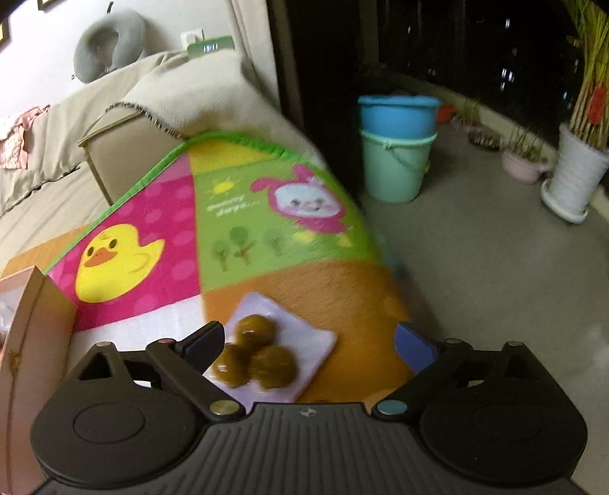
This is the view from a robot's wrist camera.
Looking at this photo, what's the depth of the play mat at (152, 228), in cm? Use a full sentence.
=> The play mat at (152, 228) sits 28.1 cm from the camera.
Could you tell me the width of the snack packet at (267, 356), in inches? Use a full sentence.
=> A gripper closing on the snack packet at (267, 356) needs an opening of about 1.1 in.
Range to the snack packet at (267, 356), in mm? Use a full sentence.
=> The camera sees the snack packet at (267, 356) at a depth of 155 mm.
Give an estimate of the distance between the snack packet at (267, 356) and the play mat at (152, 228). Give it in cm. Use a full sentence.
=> Measured point to point, the snack packet at (267, 356) and the play mat at (152, 228) are 21.5 cm apart.
